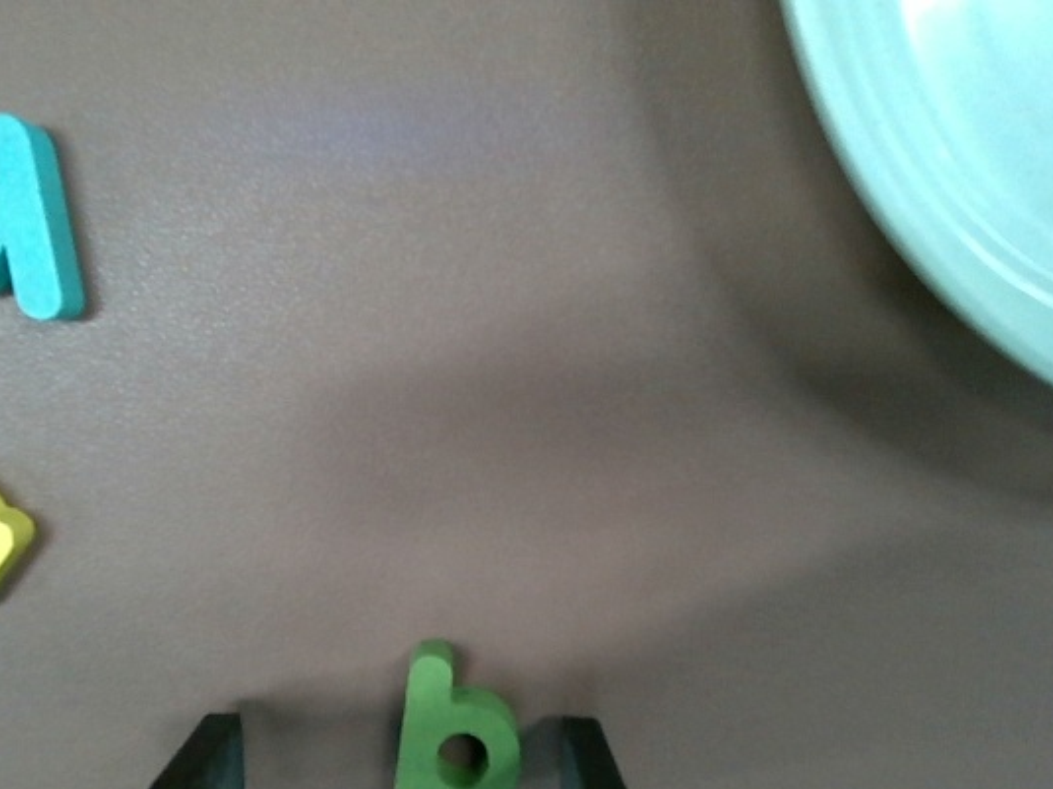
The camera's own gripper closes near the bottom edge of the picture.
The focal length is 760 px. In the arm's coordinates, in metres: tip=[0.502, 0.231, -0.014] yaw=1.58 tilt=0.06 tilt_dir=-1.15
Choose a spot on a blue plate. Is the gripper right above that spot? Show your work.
Blue plate: pixel (949, 99)
Where the gripper would land: (407, 752)
Gap right in the picture ≈ 0.093 m
Gap up in the picture ≈ 0.124 m
Picture right, in the arm's axes = (cos(yaw), sin(yaw)) = (cos(1.58), sin(1.58)) = (-0.009, 1.000)
Picture up, in the arm's axes = (-sin(yaw), cos(yaw)) = (-1.000, -0.009)
Move = gap right × picture right + gap up × picture up = 0.093 × (-0.009, 1.000) + 0.124 × (-1.000, -0.009) = (-0.125, 0.092) m
Target = tip + move = (0.502, 0.231) + (-0.125, 0.092) = (0.377, 0.323) m
Length of the move = √((-0.125)² + 0.092²) = 0.155 m
Lined up (within 0.02 m)? 0.155 ≥ 0.02, so no
